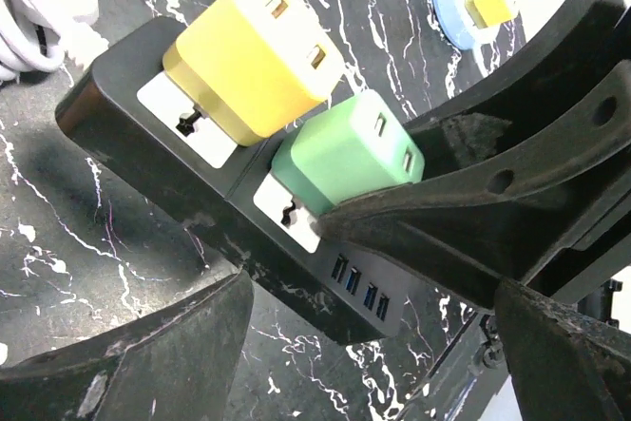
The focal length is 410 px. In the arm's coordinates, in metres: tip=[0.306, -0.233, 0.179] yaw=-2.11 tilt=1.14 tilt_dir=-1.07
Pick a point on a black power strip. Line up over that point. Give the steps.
Black power strip: at (343, 287)
Spot straight below the gripper: (321, 276)
Gap right in the picture: about 0.011 m
Gap up in the picture: about -0.005 m
Picture right, in the arm's axes = (cos(yaw), sin(yaw)) = (cos(-2.11), sin(-2.11)) = (-0.513, -0.858)
Picture up, in the arm's axes = (-sin(yaw), cos(yaw)) = (0.858, -0.513)
Move = gap right * picture right + gap up * picture up = 0.011 * (-0.513, -0.858) + (-0.005) * (0.858, -0.513) = (-0.010, -0.007) m
Goal = tip + move = (0.306, -0.233) + (-0.010, -0.007) = (0.296, -0.240) m
Length of the move = sqrt((-0.010)^2 + (-0.007)^2) = 0.012 m
Lined up already (within 0.02 m)? 0.012 < 0.02, so yes
